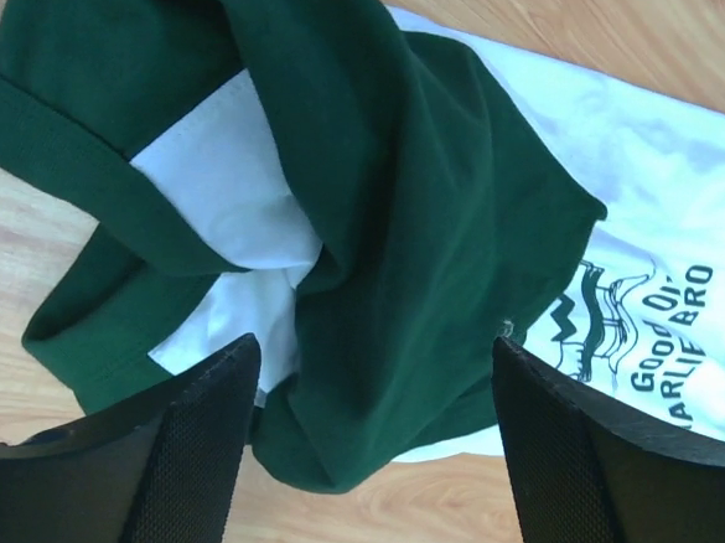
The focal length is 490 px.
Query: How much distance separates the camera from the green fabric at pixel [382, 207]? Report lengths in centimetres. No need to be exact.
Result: 18
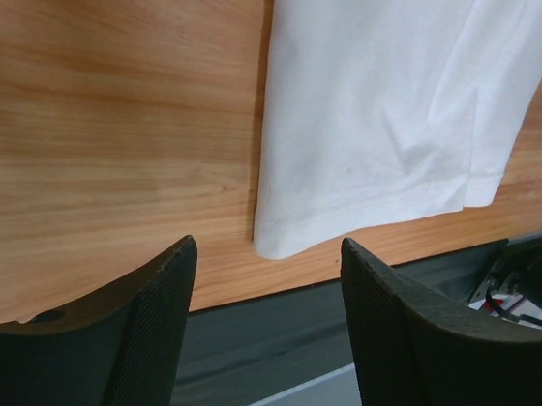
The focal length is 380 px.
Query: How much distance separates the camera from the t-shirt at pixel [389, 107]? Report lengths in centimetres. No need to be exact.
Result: 19
